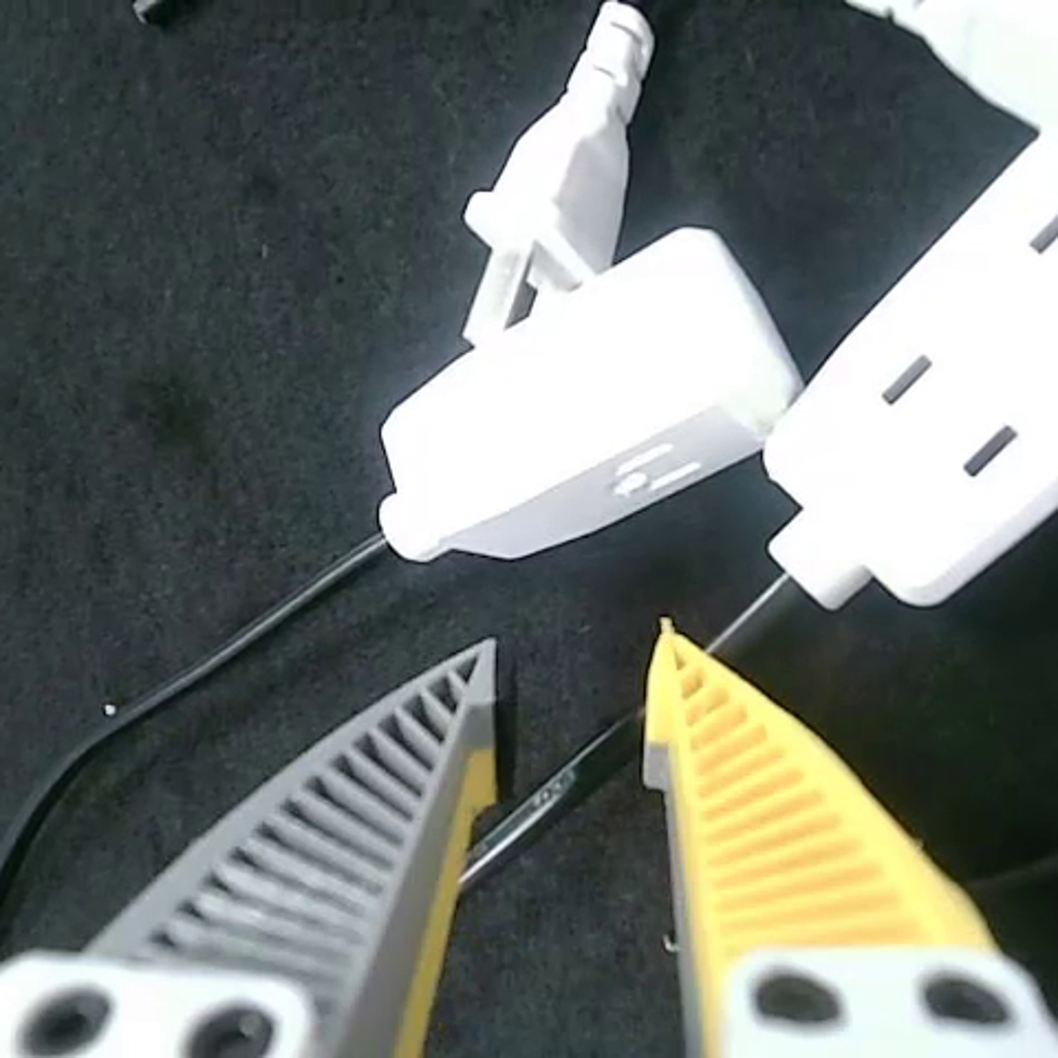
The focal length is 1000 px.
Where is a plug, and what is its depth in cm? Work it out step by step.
Position in the image: (547, 199)
Endpoints: (515, 149), (620, 221)
Apparent size = sqrt((620 - 515)^2 + (221 - 149)^2) = 127 px
Real size: about 1.8 cm
Distance = focal length * real size / apparent size = 1000 * 1.8 / 127 = 14.2 cm
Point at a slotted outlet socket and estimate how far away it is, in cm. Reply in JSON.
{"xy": [1021, 397], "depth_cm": 11.0}
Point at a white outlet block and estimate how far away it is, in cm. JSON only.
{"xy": [591, 397], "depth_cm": 11.9}
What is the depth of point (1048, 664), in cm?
12.3
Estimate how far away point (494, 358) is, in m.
0.124
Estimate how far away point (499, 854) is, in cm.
14.4
